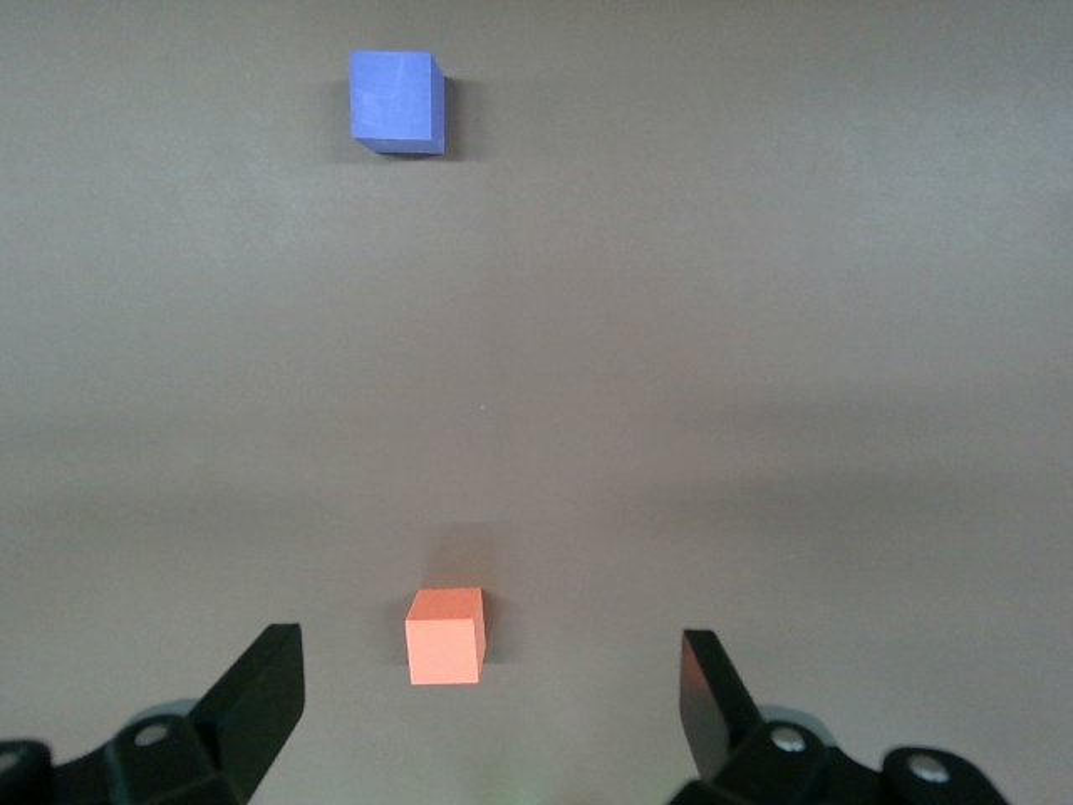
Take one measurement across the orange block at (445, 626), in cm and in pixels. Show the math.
Real size ≈ 8.5 cm
Endpoints: (445, 587), (445, 685)
Size in the image = 685 - 587 = 98 px
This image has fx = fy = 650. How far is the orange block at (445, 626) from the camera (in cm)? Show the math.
Depth = focal length · real size / size in the image = 650 · 8.5 / 98 = 56.4 cm
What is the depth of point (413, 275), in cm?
55.5
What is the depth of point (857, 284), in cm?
55.3
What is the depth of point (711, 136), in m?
0.529
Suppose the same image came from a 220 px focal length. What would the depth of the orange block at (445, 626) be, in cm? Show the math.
Depth = focal length · real size / size in the image = 220 · 8.5 / 98 = 19.1 cm
